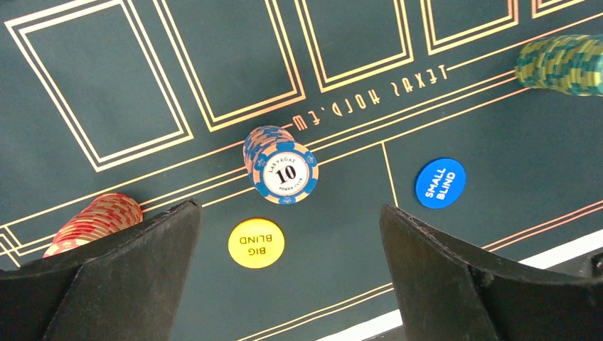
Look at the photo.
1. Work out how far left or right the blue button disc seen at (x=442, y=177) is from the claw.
Right: 134 mm.
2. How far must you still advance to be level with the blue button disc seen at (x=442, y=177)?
94 mm.
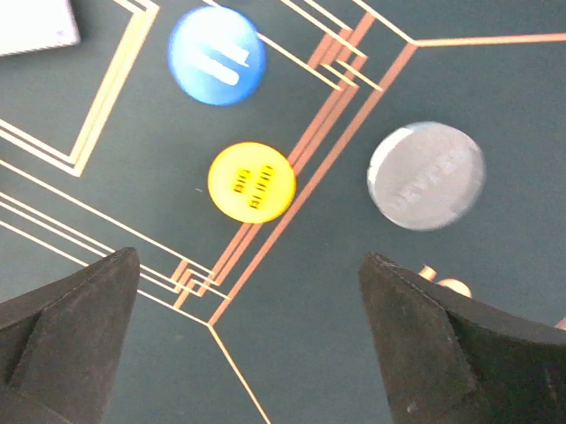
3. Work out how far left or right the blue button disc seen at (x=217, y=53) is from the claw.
Left: 16 mm.
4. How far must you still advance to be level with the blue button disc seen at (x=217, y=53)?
106 mm.
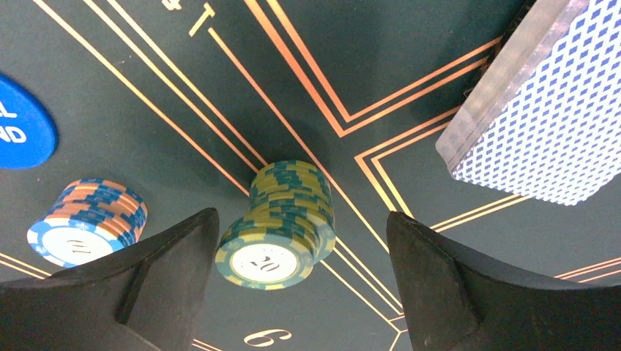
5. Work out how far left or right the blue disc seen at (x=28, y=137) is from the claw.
Left: 111 mm.
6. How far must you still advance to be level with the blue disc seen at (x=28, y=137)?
13 mm.
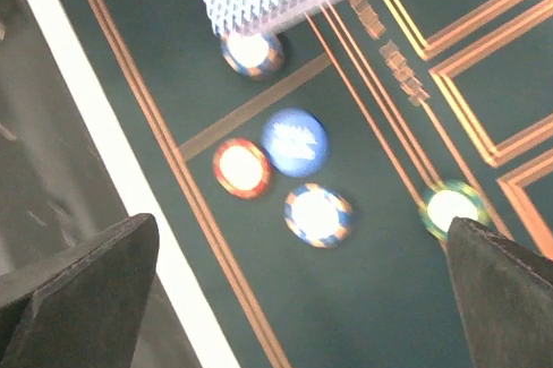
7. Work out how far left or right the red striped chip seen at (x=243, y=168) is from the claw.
Left: 49 mm.
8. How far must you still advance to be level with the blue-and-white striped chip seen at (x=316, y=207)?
120 mm.
